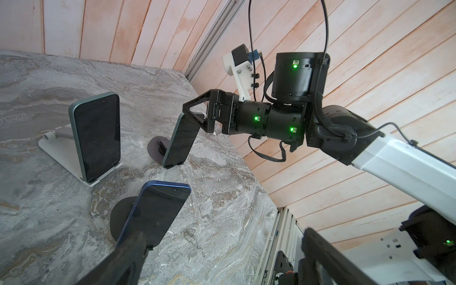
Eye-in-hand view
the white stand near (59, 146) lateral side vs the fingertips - left
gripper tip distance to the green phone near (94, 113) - 9.6 inches
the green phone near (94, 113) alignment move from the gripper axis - 7.1 inches to the left, 1.1 inches up
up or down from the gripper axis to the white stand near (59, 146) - down
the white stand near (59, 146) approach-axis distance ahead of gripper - 7.8 inches
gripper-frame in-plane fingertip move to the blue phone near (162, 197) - 3.4 inches to the left, 3.0 inches down
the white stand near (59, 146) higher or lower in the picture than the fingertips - higher
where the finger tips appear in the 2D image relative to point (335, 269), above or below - above
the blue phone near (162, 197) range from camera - 9.0 inches
